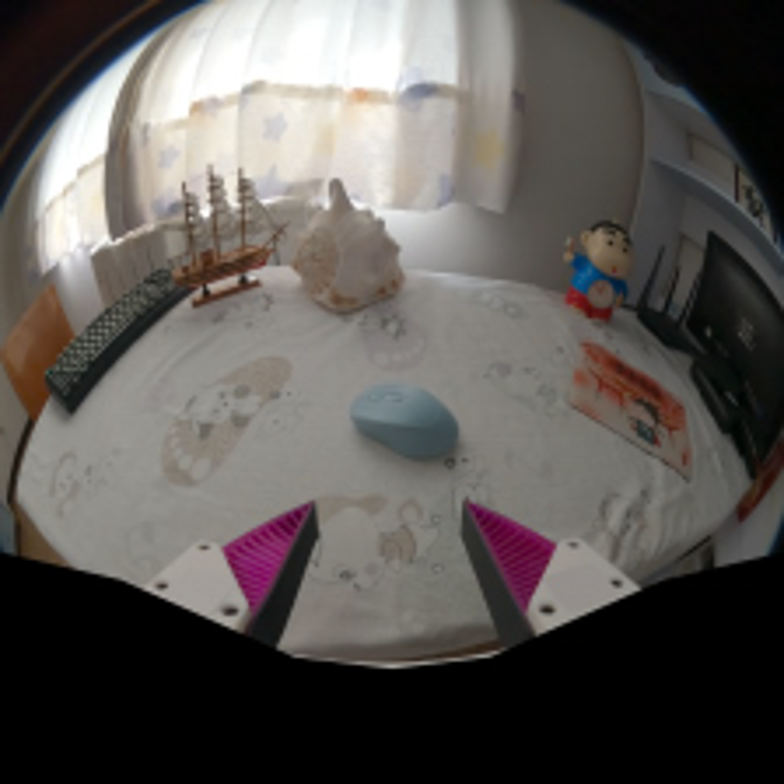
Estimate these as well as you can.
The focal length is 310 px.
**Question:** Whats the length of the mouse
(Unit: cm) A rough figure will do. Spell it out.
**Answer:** Ten centimetres.

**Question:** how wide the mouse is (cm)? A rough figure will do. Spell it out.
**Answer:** Six centimetres.

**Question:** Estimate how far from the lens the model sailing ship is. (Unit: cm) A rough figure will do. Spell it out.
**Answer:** Thirty-nine centimetres.

